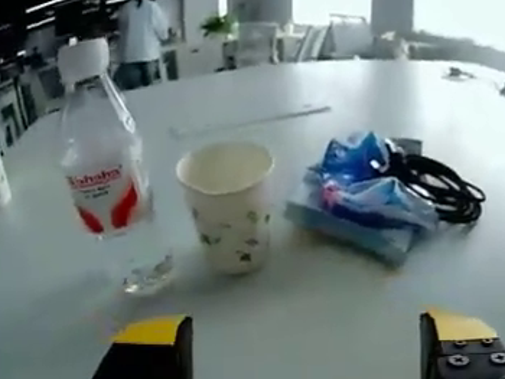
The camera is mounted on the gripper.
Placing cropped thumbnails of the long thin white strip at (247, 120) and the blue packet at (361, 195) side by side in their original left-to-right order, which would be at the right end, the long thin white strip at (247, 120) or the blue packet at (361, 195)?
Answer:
the blue packet
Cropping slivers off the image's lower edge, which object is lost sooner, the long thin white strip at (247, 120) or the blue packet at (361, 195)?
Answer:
the blue packet
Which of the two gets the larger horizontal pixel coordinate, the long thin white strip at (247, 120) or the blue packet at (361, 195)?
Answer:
the blue packet
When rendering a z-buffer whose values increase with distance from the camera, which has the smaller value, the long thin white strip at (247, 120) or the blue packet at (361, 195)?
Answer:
the blue packet
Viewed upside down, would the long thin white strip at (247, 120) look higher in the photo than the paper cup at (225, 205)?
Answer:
no
